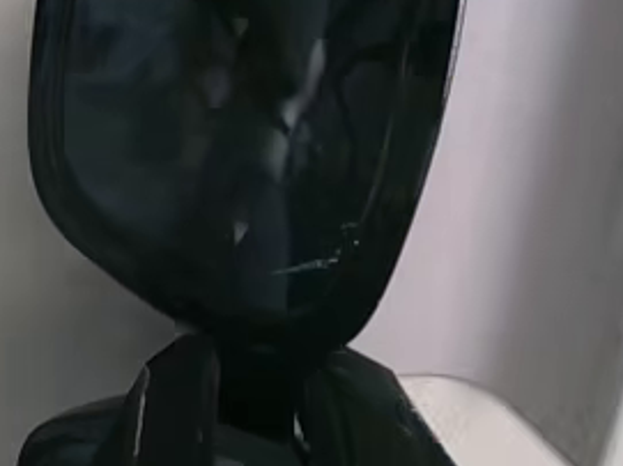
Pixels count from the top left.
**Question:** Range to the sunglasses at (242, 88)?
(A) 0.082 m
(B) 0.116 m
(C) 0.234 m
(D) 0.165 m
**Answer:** B

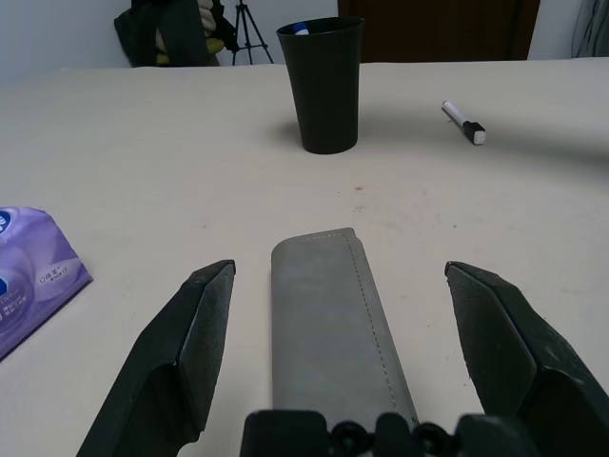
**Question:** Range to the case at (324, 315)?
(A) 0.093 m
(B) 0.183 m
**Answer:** B

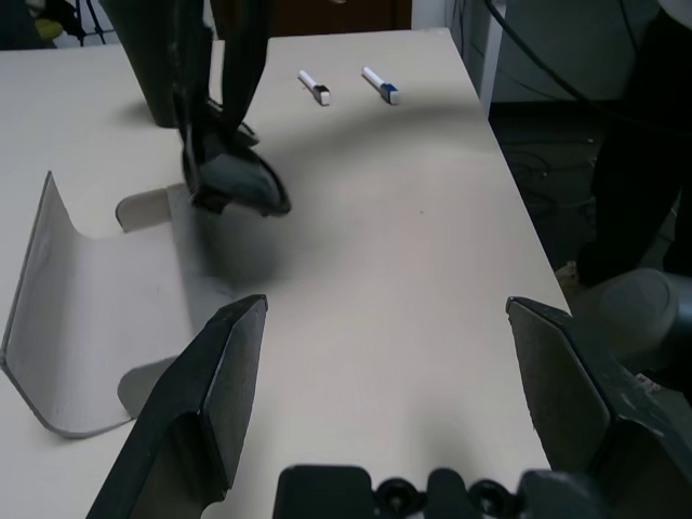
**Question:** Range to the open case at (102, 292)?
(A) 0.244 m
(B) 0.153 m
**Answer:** A

